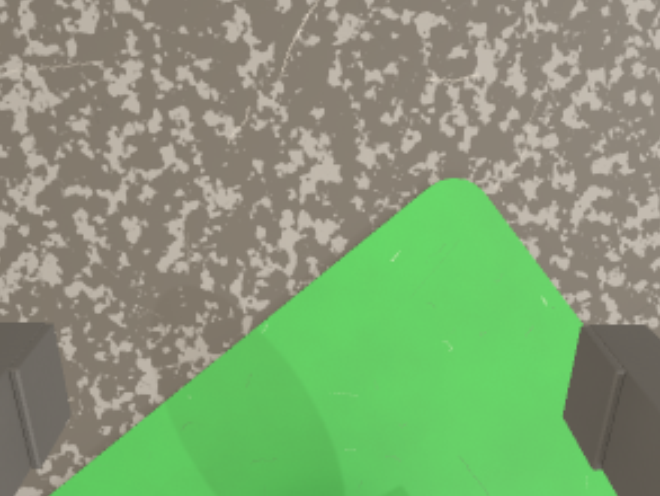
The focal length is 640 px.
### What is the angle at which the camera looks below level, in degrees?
83

